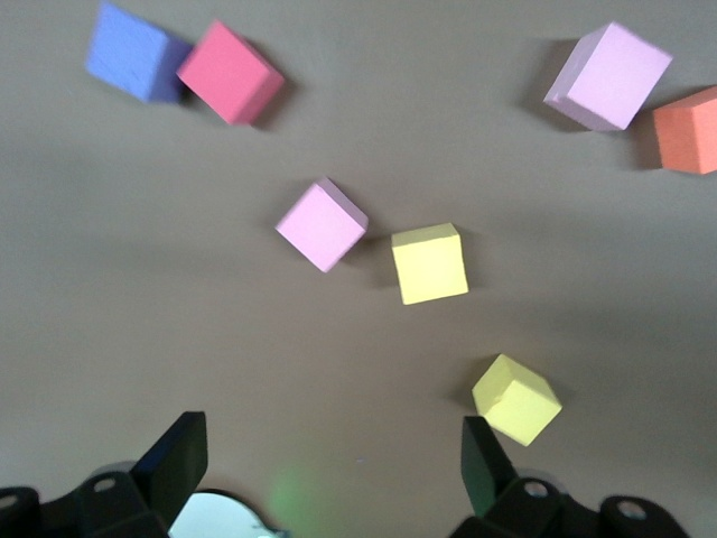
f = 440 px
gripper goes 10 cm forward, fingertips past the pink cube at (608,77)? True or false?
False

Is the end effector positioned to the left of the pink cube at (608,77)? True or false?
True

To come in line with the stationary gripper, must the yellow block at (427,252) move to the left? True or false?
True

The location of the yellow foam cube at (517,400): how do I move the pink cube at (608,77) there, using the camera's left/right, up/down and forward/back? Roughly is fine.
4 cm to the left, 29 cm down and 10 cm forward

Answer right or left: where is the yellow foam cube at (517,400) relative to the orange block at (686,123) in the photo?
Left

